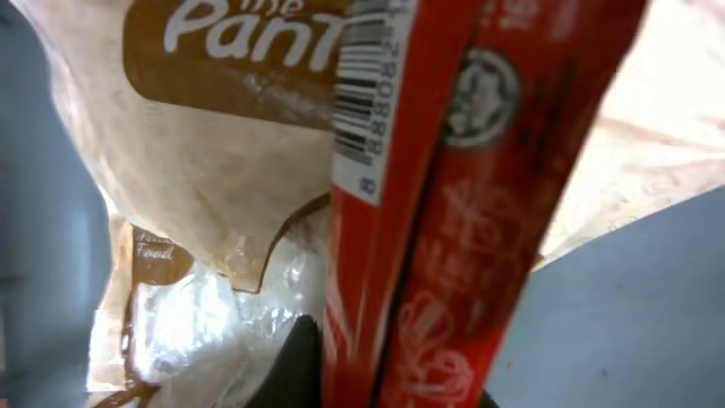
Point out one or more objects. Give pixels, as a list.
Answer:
- brown-and-white bag (215, 147)
- red packet (454, 204)

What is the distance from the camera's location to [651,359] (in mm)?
135

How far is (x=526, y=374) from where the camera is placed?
0.145m

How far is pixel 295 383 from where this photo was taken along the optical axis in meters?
0.061

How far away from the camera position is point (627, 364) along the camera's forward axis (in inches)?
5.39
